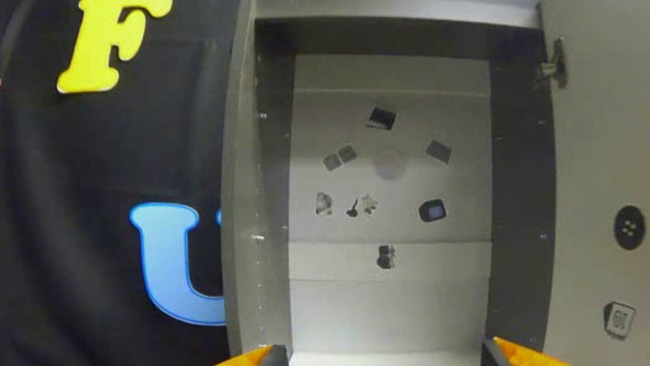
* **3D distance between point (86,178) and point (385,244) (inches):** 27.3
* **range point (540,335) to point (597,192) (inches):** 9.2
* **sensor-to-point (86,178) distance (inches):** 32.8
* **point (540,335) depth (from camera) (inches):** 16.8
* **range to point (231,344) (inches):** 15.2
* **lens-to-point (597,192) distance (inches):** 13.1
